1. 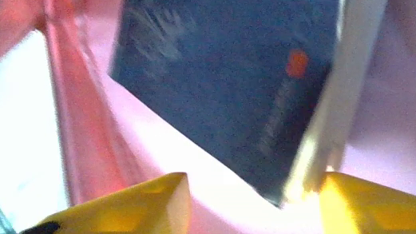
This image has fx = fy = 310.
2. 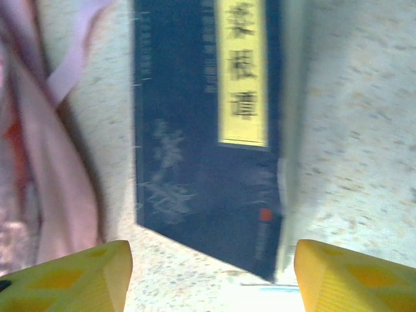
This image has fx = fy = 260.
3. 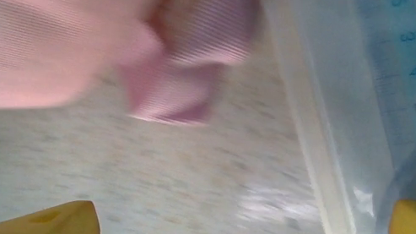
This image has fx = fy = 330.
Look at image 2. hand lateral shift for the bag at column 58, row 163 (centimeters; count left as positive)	13.7
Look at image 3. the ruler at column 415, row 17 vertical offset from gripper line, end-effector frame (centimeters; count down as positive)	-5.1
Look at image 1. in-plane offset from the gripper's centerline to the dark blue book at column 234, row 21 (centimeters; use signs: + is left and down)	[0.7, -4.0]
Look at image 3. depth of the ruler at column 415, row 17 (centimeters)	9.1
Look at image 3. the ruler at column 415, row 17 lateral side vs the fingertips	right
